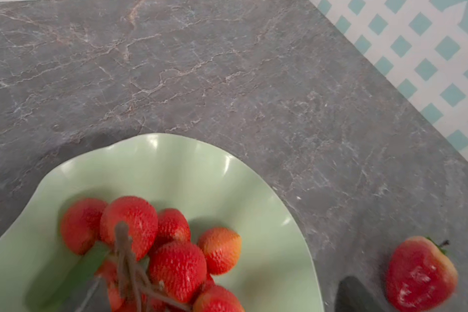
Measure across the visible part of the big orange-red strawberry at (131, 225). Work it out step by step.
Physical size ~ 3.6 cm
Opposite edges: (103, 212), (155, 236)
Size in pixels = sqrt((155 - 103)**2 + (236 - 212)**2) = 57 px
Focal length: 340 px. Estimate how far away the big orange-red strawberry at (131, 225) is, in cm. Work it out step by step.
Depth = focal length * physical size / size in pixels = 340 * 3.6 / 57 = 21.5 cm
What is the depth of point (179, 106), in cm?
40.4
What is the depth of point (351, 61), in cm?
61.7
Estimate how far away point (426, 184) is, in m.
0.48
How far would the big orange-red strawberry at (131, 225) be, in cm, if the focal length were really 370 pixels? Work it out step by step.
Depth = focal length * physical size / size in pixels = 370 * 3.6 / 57 = 23.4 cm
